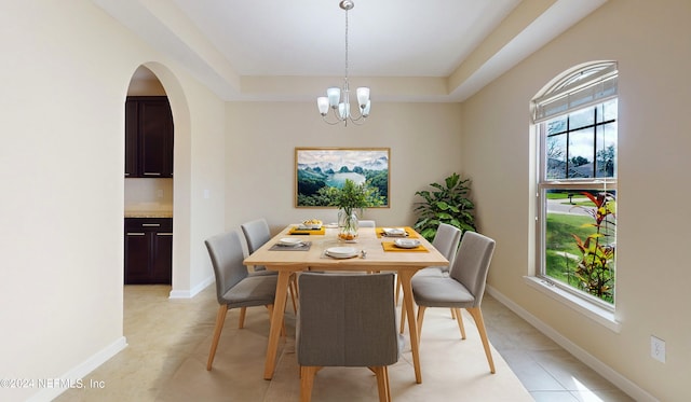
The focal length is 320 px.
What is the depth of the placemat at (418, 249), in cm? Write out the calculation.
Endpoints: (381, 246), (427, 249)
Actual size ≈ 33.8 cm
Size in pixels = √((427 - 381)² + (249 - 246)²) = 46 px
Distance = focal length × actual size / size in pixels = 320 × 33.8 / 46 = 235.1 cm
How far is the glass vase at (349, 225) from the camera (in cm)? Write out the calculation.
Endpoints: (348, 210), (348, 241)
Actual size ≈ 26.2 cm
Size in pixels = 241 - 210 = 31 px
Distance = focal length × actual size / size in pixels = 320 × 26.2 / 31 = 270.5 cm
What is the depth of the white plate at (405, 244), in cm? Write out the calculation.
Endpoints: (393, 243), (420, 243)
Actual size ≈ 20.1 cm
Size in pixels = 420 - 393 = 27 px
Distance = focal length × actual size / size in pixels = 320 × 20.1 / 27 = 238.2 cm
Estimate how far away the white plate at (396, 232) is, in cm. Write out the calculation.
Endpoints: (383, 232), (406, 232)
Actual size ≈ 22.7 cm
Size in pixels = 406 - 383 = 23 px
Distance = focal length × actual size / size in pixels = 320 × 22.7 / 23 = 315.8 cm
